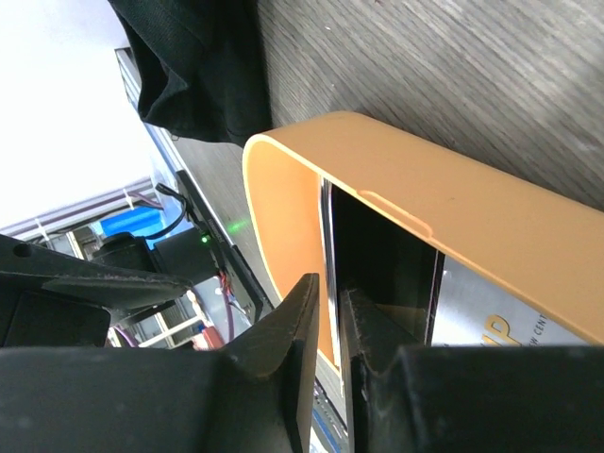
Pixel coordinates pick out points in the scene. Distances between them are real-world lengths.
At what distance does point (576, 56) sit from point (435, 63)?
0.04 metres

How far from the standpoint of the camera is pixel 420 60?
0.12 metres

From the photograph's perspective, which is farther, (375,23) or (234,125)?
(234,125)

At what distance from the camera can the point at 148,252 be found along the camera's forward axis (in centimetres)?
44.4

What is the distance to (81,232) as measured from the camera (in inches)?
29.92

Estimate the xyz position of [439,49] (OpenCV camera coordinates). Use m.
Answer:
(0.040, -0.051, 0.116)

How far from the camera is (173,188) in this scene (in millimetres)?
571

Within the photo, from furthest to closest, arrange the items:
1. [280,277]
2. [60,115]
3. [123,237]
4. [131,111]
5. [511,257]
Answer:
1. [131,111]
2. [60,115]
3. [123,237]
4. [280,277]
5. [511,257]

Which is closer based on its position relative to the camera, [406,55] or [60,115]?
[406,55]

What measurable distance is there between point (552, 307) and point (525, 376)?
4.5cm

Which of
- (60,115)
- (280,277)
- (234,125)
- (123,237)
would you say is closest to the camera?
(280,277)

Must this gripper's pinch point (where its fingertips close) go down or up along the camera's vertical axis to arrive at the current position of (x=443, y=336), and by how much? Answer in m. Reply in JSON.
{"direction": "down", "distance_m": 0.020}

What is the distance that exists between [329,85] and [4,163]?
2.044ft

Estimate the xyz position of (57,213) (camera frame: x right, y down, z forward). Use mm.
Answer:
(-422, -22, 741)

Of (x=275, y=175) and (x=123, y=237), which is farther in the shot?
(x=123, y=237)

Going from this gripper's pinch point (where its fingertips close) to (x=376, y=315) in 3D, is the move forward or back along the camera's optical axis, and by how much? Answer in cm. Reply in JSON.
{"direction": "back", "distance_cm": 5.1}

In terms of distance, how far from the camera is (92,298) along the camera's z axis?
22.6 cm

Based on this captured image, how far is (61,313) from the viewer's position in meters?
0.23

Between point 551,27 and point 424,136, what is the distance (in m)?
0.05

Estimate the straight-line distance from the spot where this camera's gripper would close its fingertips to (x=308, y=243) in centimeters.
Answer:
5.5

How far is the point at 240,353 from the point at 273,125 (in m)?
0.18

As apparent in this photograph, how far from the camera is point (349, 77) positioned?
0.518 ft

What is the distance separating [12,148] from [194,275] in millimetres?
361

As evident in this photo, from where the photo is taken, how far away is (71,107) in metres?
0.60

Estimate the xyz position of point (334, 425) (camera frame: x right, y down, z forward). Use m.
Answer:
(0.031, 0.188, 0.381)

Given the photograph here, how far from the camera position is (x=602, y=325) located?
6.4 centimetres

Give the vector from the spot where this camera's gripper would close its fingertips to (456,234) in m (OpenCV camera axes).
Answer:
(0.024, -0.018, -0.063)
